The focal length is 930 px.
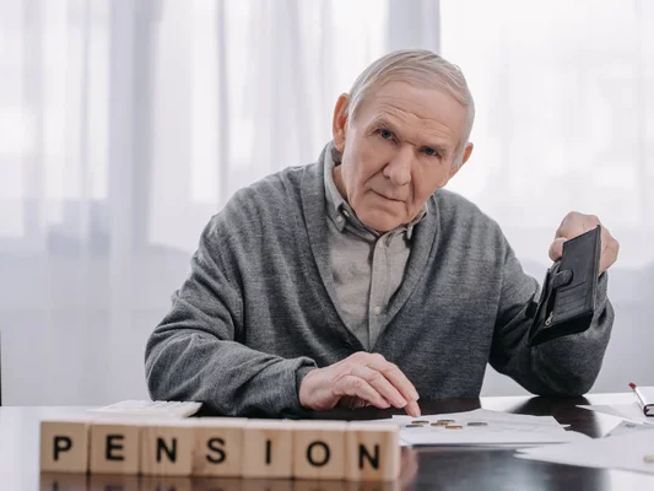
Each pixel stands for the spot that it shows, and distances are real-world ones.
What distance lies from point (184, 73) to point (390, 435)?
7.07 feet

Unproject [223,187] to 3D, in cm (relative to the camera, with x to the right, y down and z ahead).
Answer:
(-31, -18, 279)

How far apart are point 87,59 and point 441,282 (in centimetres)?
151

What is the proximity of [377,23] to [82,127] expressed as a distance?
96cm

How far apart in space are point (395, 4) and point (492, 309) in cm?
147

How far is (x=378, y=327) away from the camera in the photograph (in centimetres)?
166

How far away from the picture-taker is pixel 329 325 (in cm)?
165

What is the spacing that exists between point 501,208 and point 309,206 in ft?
4.32

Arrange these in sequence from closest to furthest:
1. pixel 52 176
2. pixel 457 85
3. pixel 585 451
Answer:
pixel 585 451
pixel 457 85
pixel 52 176

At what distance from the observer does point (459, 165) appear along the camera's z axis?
5.86 ft

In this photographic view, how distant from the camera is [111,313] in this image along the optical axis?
108 inches

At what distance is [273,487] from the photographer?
795 millimetres

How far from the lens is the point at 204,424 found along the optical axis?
32.3 inches

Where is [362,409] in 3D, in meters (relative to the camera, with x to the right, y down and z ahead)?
(0.05, 0.23, 1.33)

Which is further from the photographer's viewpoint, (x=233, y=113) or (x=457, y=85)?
(x=233, y=113)

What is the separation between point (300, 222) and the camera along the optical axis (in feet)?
5.66

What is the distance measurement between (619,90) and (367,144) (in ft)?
5.40

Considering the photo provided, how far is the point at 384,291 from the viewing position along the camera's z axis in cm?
170

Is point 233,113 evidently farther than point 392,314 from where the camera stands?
Yes

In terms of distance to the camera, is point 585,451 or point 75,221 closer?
point 585,451

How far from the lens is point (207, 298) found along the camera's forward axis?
5.17ft

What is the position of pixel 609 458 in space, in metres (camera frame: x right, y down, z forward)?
(0.28, 0.21, 0.94)

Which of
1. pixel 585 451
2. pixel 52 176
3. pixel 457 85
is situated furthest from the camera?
pixel 52 176
